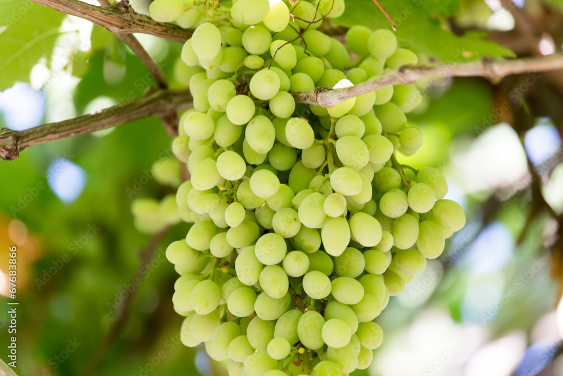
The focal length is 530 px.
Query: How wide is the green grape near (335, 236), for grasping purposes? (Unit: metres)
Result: 0.016 metres
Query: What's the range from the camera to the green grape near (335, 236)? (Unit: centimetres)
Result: Around 29.5 centimetres.
